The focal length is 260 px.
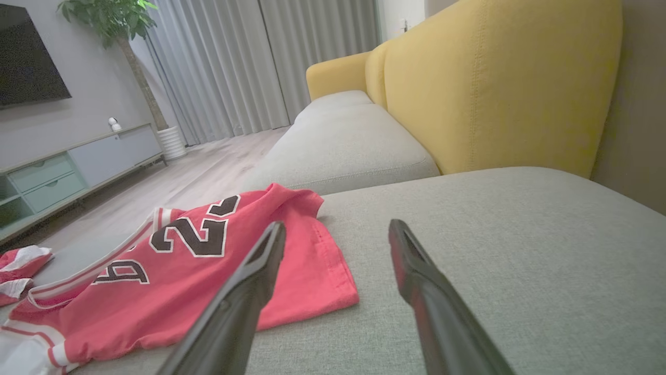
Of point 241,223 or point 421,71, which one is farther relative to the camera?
point 421,71

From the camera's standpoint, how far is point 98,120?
2525 millimetres

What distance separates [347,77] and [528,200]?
2.687 metres

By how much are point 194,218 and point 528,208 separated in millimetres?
401

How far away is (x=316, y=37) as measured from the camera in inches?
129.90

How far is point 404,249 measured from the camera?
3.60 inches

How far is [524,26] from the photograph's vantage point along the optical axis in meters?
0.433

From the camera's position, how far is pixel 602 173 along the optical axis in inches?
21.31

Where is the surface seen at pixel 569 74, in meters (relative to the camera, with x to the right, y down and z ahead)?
(0.443, -0.251, 0.458)

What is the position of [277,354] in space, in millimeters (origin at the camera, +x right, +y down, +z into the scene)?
(-45, 118, 205)

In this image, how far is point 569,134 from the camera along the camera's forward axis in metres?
0.509

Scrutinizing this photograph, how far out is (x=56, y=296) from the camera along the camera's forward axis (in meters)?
0.264

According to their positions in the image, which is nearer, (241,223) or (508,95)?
(241,223)

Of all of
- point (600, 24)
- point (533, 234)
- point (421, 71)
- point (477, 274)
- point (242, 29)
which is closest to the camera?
point (477, 274)

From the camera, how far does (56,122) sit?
2.122 m

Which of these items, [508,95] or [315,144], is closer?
[508,95]

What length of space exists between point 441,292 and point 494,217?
289 mm

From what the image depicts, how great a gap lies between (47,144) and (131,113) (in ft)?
3.561

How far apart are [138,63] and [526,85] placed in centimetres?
389.8

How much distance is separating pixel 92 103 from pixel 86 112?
136mm

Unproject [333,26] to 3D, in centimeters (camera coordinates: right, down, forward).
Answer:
(0.1, -233.1, 324.3)

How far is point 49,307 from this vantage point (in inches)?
10.30

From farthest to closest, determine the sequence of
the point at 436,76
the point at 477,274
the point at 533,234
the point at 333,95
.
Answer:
the point at 333,95 → the point at 436,76 → the point at 533,234 → the point at 477,274
